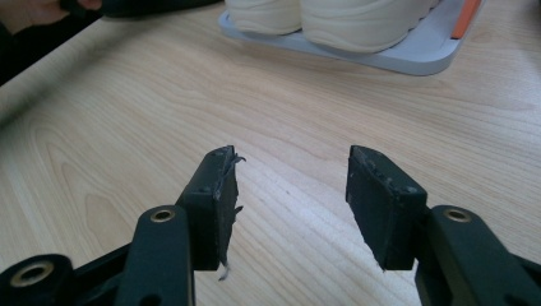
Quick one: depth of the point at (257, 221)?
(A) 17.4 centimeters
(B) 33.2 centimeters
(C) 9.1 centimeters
(A) 17.4 centimeters

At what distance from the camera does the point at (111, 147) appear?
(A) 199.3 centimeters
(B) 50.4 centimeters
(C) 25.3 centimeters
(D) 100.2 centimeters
(C) 25.3 centimeters

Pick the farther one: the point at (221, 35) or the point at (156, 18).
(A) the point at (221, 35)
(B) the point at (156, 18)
(B) the point at (156, 18)

